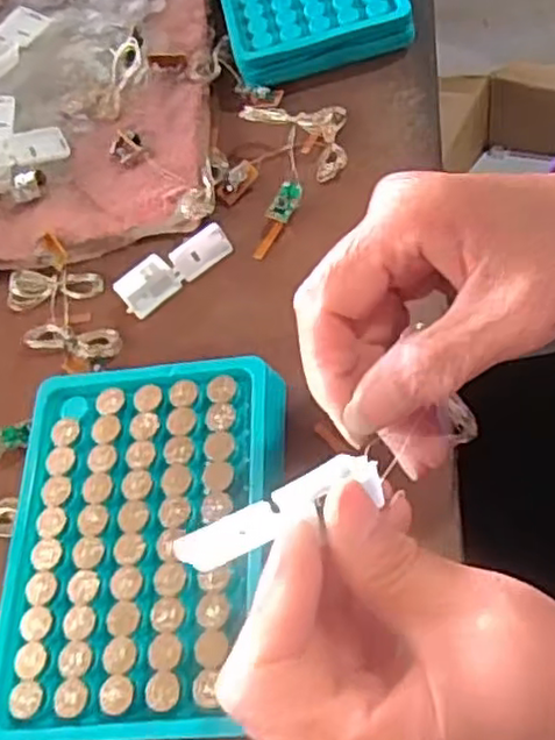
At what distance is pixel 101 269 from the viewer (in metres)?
0.388

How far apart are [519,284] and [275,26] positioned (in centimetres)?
26.2

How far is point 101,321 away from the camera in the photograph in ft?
1.222

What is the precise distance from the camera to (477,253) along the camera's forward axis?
20.7 cm

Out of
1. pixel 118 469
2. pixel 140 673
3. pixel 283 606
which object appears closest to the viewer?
pixel 283 606

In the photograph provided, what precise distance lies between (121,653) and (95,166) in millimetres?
237

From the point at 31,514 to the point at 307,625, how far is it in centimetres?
15.3

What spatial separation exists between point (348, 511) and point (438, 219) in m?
0.081

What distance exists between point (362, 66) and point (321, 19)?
33mm

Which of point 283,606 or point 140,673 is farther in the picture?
point 140,673

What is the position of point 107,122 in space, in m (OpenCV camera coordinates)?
(-0.090, -0.135, 0.414)

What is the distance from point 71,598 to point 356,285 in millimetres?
158

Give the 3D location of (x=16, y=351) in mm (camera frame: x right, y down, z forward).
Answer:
(-122, -11, 382)

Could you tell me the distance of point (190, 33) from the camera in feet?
1.402

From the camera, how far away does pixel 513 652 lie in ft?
0.601

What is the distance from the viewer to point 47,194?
15.65 inches

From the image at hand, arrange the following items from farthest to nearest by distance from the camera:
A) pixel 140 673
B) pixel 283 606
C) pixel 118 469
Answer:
pixel 118 469 > pixel 140 673 > pixel 283 606

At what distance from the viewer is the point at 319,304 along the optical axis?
0.213 metres

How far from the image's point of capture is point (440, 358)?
0.206 metres

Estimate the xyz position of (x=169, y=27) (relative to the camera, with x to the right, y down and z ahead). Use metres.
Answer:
(-0.062, -0.200, 0.435)

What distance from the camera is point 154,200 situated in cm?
38.2

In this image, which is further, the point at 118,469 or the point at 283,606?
the point at 118,469
